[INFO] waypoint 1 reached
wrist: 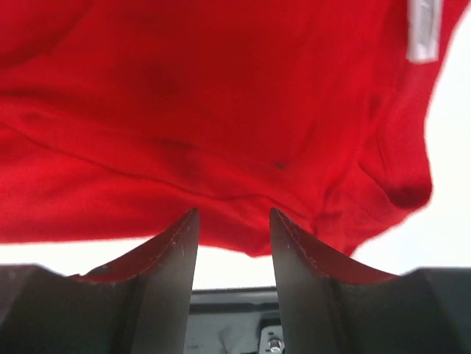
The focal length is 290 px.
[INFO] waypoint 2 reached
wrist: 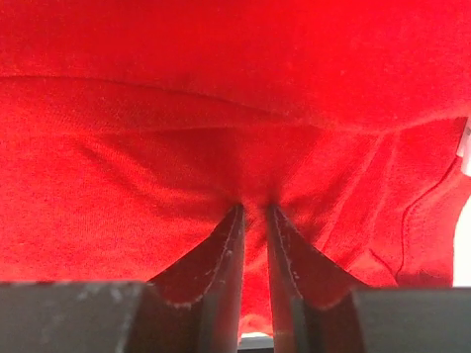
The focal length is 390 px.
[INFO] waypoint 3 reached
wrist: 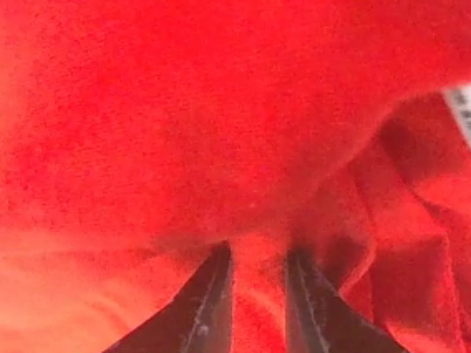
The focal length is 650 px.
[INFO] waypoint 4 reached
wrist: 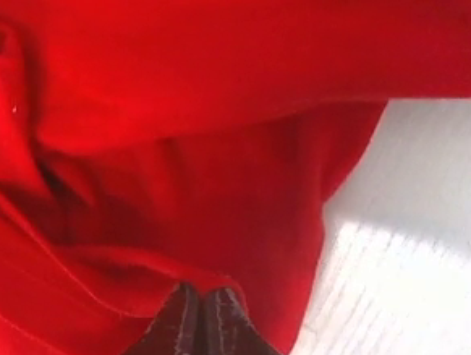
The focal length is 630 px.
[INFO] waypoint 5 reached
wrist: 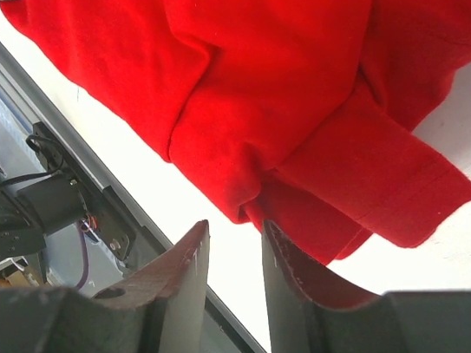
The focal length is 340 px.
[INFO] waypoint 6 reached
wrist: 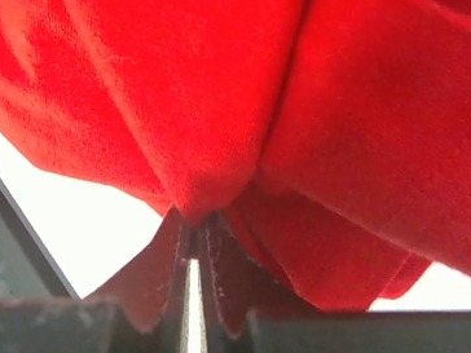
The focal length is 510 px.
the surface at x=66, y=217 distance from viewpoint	11 inches.
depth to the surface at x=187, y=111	4 inches.
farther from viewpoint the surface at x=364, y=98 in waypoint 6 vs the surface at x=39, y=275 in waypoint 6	The surface at x=39, y=275 in waypoint 6.
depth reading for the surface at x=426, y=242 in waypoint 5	7 inches.
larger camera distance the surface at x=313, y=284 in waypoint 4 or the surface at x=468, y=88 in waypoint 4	The surface at x=313, y=284 in waypoint 4.
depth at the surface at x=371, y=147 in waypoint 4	6 inches.
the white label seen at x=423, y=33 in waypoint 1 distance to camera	4 inches.
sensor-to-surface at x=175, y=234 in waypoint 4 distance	7 inches.
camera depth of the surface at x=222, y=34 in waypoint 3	5 inches.
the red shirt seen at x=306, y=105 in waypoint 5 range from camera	5 inches.
